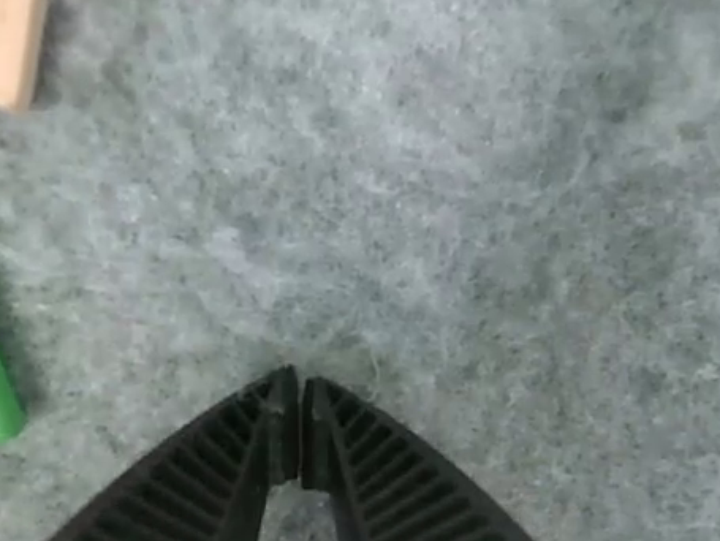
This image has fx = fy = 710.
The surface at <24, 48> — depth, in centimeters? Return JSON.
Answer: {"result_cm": 10.4}
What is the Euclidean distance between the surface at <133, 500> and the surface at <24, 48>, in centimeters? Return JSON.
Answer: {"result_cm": 6.6}
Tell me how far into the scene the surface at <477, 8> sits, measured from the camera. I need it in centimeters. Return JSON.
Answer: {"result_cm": 12.3}
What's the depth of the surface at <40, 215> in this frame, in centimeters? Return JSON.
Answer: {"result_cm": 11.4}
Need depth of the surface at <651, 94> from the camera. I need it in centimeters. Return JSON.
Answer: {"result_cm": 12.9}
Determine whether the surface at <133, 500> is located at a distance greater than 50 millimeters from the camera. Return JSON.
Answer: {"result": true}
